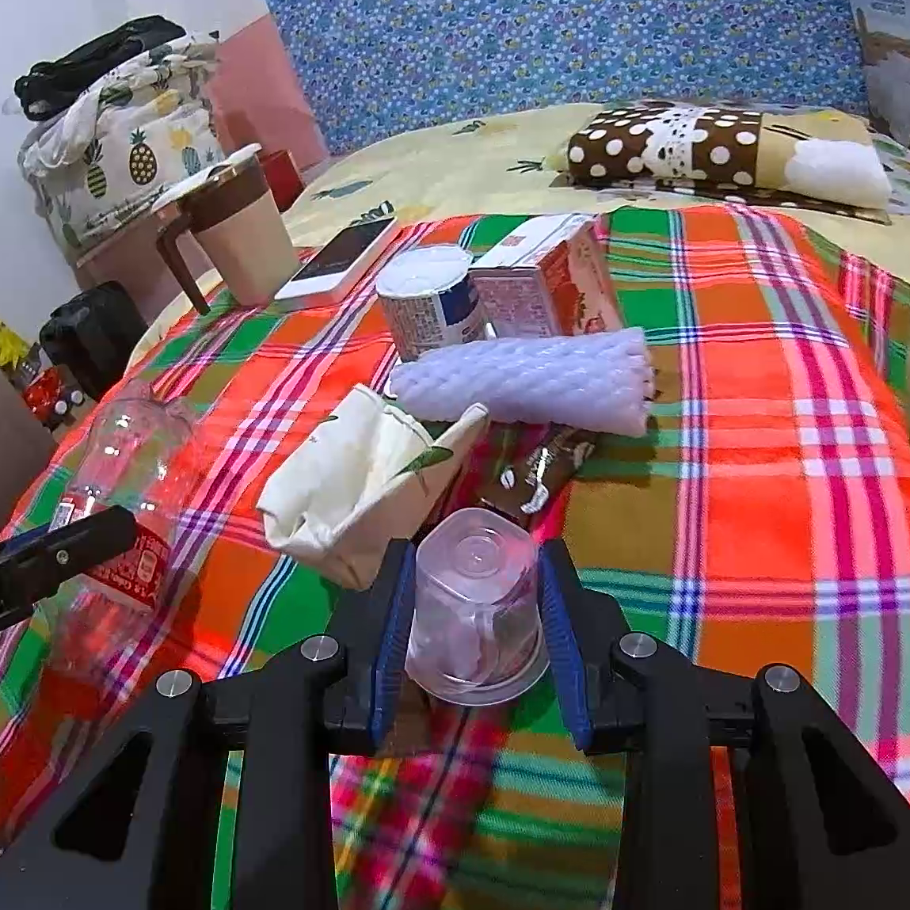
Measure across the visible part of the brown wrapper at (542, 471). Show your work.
Actual size ≈ 1.8 cm
Edges: (526, 456), (561, 488)
Apparent size = sqrt((561 - 526)^2 + (488 - 456)^2) = 47 px
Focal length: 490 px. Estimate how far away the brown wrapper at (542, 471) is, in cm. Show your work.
Distance = focal length * actual size / apparent size = 490 * 1.8 / 47 = 18.8 cm
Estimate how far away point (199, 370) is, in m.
0.35
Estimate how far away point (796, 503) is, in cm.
14.8
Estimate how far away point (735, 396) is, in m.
0.19
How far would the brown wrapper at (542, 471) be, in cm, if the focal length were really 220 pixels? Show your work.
Distance = focal length * actual size / apparent size = 220 * 1.8 / 47 = 8.4 cm
